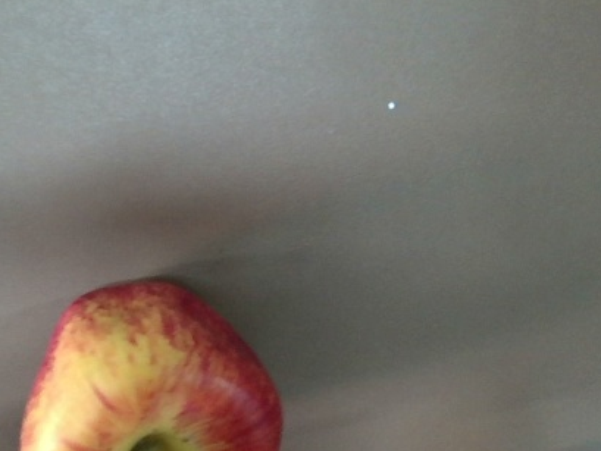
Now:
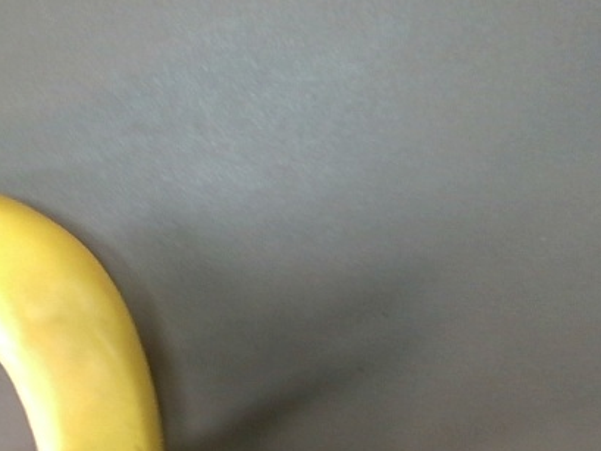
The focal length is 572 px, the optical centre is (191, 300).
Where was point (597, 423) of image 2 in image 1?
[11, 322]
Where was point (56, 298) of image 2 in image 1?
out of view
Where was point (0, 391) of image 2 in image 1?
out of view
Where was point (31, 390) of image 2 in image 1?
out of view
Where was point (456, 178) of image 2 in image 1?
out of view
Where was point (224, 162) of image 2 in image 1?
out of view
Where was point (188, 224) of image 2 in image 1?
out of view
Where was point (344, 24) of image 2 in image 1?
out of view
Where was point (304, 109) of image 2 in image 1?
out of view
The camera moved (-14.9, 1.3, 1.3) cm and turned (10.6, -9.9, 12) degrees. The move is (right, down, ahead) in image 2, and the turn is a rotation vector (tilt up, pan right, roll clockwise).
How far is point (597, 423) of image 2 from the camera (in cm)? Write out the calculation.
Match in image 1: (11, 322)
Lens distortion: small
Without the rotation = (11, 322) rotated by (-10.6, 9.9, -12) degrees = (130, 453)
Shift in x = 130 - 597 = -467 px
Pixels from centre = 130 - 191 = -61 px
Depth = (focal length * move right - pixels from centre * move ahead) / shift = (572 * (-14.9) - (-61) * 1.3) / (-467) = (-8522.8 - (-79.3)) / (-467) = -8443.5 / (-467) = 18.1 cm
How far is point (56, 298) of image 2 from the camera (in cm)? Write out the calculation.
Match in image 1: out of view, so can't triangulate
Depth ≈ 15.6 cm
